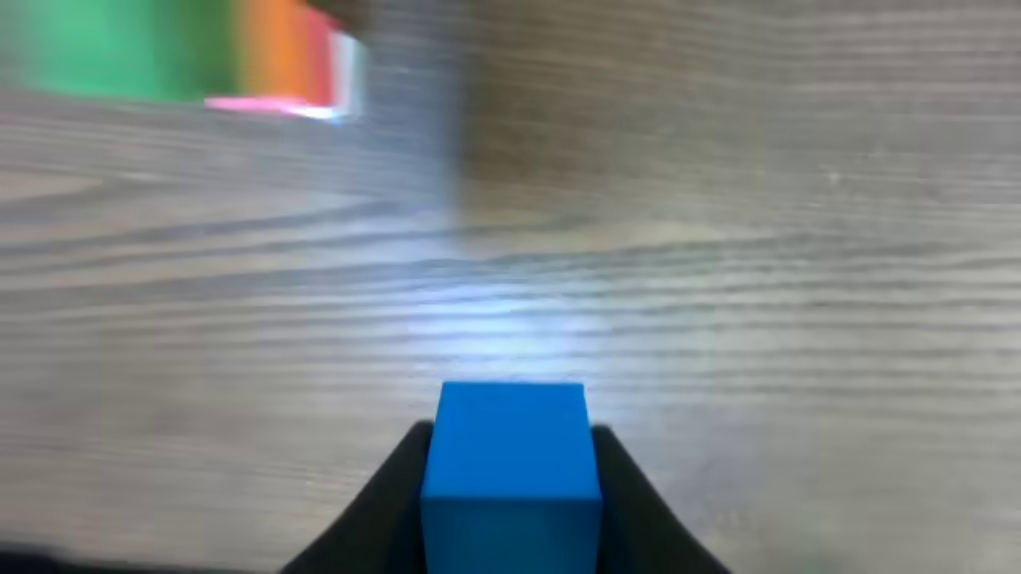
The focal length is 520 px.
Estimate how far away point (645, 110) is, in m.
0.182
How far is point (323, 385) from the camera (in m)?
0.227
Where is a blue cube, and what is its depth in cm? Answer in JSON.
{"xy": [512, 496], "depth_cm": 7.1}
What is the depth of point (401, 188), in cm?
19.6
